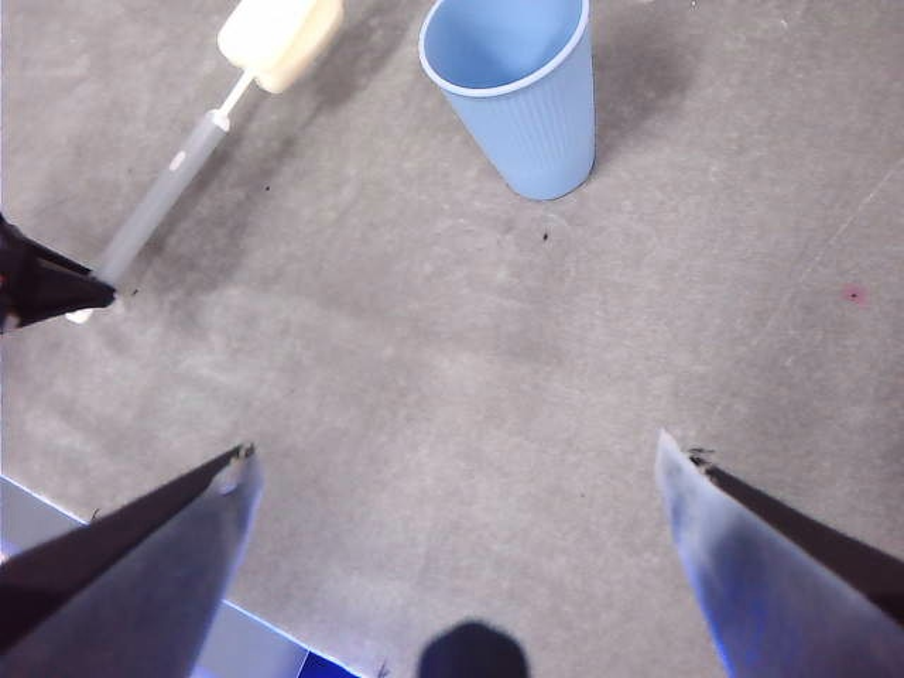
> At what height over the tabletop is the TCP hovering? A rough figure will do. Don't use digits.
nineteen centimetres
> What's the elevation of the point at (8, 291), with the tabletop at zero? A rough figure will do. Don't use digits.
twelve centimetres
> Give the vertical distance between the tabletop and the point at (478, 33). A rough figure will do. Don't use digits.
eight centimetres
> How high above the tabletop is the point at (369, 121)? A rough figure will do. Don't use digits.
zero centimetres
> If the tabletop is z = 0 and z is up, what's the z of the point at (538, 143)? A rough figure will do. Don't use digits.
six centimetres
